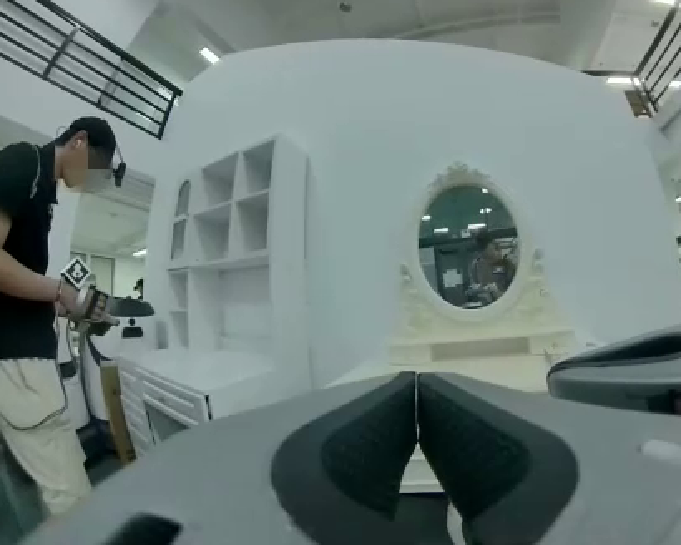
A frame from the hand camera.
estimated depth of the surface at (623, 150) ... 61.0 cm
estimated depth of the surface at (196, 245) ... 152.9 cm
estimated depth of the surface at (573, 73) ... 72.3 cm
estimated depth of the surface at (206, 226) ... 157.2 cm
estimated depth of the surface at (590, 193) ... 70.6 cm
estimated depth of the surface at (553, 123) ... 78.7 cm
